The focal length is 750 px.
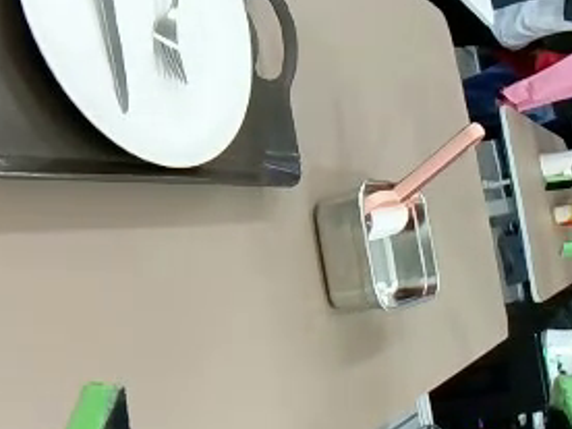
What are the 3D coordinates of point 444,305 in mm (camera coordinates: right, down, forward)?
(212, 123, 992)

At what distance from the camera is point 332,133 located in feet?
2.575

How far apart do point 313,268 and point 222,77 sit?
0.210 meters

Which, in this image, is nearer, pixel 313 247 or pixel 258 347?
pixel 258 347

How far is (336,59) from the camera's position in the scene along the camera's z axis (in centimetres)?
83.7

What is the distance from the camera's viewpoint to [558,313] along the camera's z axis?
7.464 ft

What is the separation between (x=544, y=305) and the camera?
219.0 centimetres

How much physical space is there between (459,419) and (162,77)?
1840 mm

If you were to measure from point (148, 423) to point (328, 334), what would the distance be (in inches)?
10.42

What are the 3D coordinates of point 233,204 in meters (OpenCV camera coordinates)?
(-0.042, -0.008, 0.602)

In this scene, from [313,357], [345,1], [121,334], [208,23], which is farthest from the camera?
[345,1]

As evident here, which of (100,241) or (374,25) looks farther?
(374,25)

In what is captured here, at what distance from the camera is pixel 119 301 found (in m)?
0.469

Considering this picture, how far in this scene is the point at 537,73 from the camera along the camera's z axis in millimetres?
2097

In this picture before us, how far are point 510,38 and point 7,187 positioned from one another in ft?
6.502

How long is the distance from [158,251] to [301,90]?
0.973 feet

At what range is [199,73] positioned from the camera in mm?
564

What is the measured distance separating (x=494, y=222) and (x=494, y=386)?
47.3 cm

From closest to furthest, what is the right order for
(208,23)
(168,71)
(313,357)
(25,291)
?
(25,291) < (168,71) < (208,23) < (313,357)

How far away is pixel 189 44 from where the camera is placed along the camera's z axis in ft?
1.849

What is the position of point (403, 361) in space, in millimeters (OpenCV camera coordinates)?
(132, 168, 837)

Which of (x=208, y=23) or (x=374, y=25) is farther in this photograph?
(x=374, y=25)

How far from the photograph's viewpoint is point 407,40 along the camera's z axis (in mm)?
1074
